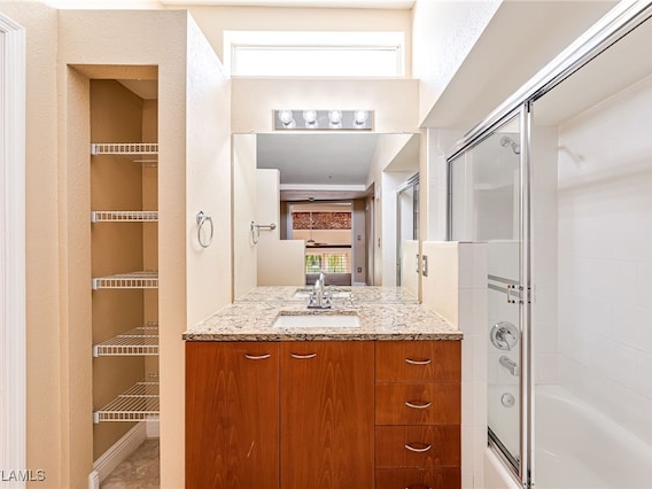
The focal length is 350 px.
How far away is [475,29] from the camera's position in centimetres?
125

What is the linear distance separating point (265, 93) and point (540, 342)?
2401 mm

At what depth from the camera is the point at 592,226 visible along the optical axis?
6.71 feet

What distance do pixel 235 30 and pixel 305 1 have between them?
0.48m

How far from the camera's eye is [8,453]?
144 cm

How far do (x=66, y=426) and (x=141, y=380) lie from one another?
2.26 ft

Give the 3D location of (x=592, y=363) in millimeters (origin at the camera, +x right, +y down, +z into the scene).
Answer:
(1565, 696, 2039)

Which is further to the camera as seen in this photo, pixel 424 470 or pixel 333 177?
pixel 333 177

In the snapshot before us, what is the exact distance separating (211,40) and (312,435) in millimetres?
2335

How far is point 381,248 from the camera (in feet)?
7.58

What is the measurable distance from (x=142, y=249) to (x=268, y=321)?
106 centimetres

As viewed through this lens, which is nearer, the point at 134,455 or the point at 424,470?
the point at 424,470

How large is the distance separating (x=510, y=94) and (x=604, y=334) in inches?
56.2

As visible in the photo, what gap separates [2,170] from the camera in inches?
55.6

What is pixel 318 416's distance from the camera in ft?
5.13

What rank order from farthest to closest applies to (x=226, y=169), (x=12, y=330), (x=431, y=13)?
(x=226, y=169)
(x=431, y=13)
(x=12, y=330)

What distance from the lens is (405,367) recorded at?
1560 millimetres

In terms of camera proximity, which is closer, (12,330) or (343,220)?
(12,330)

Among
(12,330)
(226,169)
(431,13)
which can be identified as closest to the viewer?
(12,330)

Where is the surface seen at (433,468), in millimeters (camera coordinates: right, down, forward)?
(475, 990, 1549)

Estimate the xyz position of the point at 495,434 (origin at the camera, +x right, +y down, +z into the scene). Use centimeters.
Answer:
(77, 86, 158)

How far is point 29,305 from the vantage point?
150cm

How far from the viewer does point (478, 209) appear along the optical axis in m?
2.05
